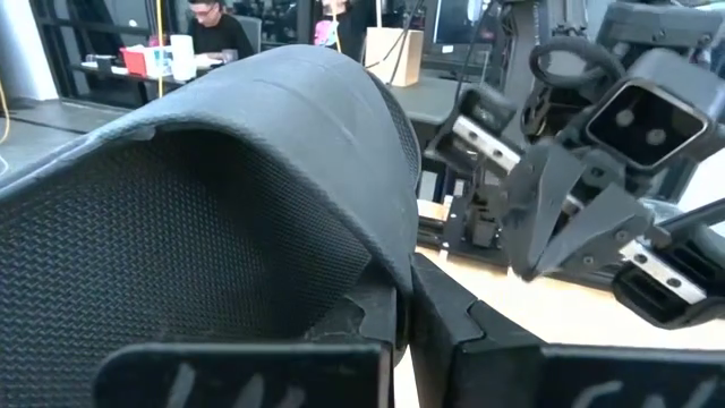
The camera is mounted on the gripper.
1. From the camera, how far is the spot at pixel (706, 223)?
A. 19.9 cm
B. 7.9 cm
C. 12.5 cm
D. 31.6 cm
A. 19.9 cm
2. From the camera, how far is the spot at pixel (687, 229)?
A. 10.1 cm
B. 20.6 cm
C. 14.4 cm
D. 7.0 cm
B. 20.6 cm
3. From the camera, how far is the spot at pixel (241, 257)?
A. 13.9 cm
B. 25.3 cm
A. 13.9 cm
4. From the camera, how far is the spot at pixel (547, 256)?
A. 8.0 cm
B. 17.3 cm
B. 17.3 cm
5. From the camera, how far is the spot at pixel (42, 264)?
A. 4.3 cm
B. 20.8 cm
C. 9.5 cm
C. 9.5 cm
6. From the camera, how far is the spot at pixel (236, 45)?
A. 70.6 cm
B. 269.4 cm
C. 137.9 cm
B. 269.4 cm
